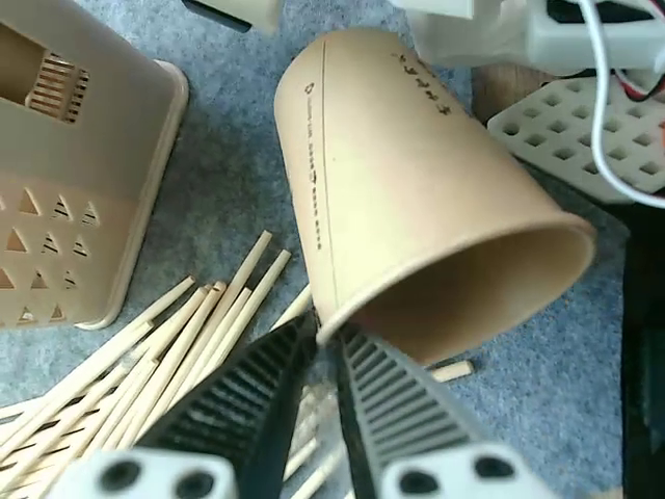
<question>I want to know how far pixel (x=188, y=42) is from the camera.
[1] 3.0 inches [2] 17.4 inches [3] 9.7 inches [4] 5.4 inches</question>
<answer>[3] 9.7 inches</answer>
<question>What's the depth of pixel (x=47, y=66) in this frame?
[1] 11.5 inches [2] 4.1 inches [3] 6.9 inches</question>
<answer>[3] 6.9 inches</answer>
<question>Pixel (x=9, y=61) is how far from the camera?
[1] 6.4 inches [2] 11.7 inches [3] 1.9 inches [4] 3.5 inches</question>
<answer>[1] 6.4 inches</answer>
<question>Farther one, pixel (x=85, y=121) or pixel (x=309, y=30)?
[1] pixel (x=85, y=121) [2] pixel (x=309, y=30)</question>
<answer>[2] pixel (x=309, y=30)</answer>
<question>Quick one: pixel (x=570, y=202) or pixel (x=176, y=308), which is farther out from the camera?
[1] pixel (x=176, y=308) [2] pixel (x=570, y=202)</question>
<answer>[1] pixel (x=176, y=308)</answer>
